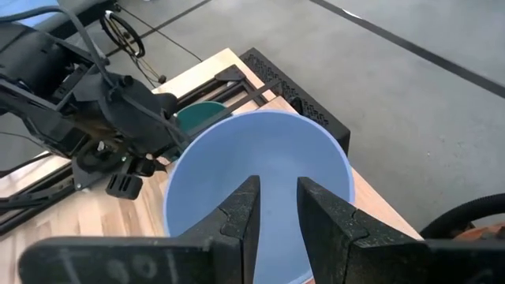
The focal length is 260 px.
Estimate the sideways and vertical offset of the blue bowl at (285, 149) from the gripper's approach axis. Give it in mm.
18 millimeters to the right and 39 millimeters down
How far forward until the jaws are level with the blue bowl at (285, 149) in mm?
141 millimeters
